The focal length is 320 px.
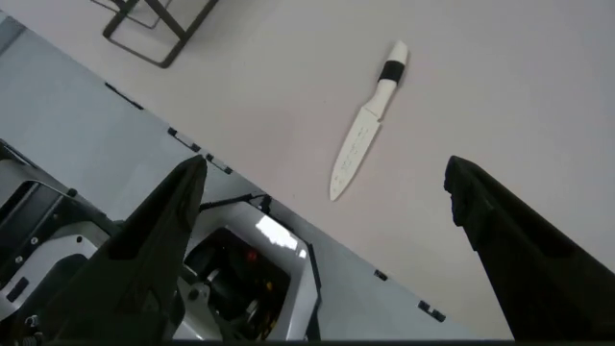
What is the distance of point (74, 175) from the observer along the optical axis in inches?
52.47

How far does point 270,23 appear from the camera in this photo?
370 millimetres

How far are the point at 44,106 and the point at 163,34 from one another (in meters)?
1.36

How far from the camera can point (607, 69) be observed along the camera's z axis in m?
0.31

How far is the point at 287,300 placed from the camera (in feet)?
2.95

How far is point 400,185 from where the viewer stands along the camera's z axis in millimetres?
317

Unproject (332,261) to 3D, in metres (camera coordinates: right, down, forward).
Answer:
(0.092, 0.277, 0.978)

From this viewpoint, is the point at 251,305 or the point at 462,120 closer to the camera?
the point at 462,120

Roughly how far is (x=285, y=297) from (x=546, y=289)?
907 millimetres

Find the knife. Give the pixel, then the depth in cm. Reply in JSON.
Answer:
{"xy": [368, 122], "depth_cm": 33.0}

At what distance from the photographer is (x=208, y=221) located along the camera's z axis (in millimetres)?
965

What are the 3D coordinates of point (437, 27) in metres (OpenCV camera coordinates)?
(0.147, -0.158, 0.339)

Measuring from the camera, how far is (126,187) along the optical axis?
1.26 meters

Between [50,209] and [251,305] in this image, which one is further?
[251,305]

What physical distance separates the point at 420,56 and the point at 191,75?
262 millimetres

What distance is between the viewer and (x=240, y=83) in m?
0.36

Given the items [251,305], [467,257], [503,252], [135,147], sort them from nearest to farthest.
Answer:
[503,252] < [467,257] < [251,305] < [135,147]

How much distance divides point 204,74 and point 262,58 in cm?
7.3
